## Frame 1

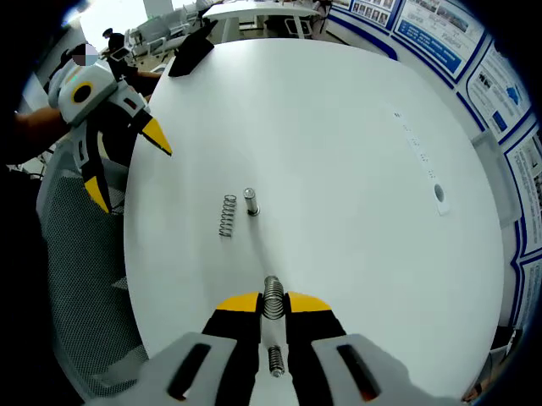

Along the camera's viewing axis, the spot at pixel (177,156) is 0.249m out.
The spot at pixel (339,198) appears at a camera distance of 0.238m.
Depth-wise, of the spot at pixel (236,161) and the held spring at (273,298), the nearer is the held spring at (273,298).
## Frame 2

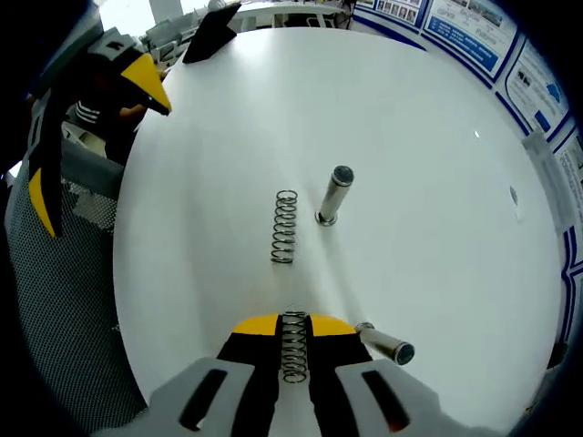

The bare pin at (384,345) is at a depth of 0.076m.
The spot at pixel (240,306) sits 0.121m from the camera.
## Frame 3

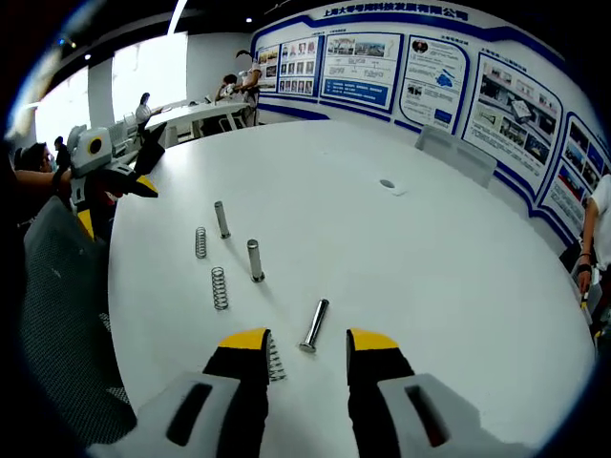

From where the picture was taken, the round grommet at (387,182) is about 0.461m away.
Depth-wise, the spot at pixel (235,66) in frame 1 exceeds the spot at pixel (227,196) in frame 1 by 0.111m.
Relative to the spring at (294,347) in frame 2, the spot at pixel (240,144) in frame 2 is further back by 0.063m.
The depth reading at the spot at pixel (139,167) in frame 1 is 0.242m.
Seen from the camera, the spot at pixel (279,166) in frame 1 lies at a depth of 0.249m.
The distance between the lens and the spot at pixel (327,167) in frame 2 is 0.159m.
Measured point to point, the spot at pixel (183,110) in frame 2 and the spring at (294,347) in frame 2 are 0.288m apart.
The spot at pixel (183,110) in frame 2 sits 0.191m from the camera.
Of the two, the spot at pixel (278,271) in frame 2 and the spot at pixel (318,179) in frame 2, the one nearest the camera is the spot at pixel (278,271) in frame 2.
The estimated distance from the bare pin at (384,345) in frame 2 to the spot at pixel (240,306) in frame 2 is 0.095m.
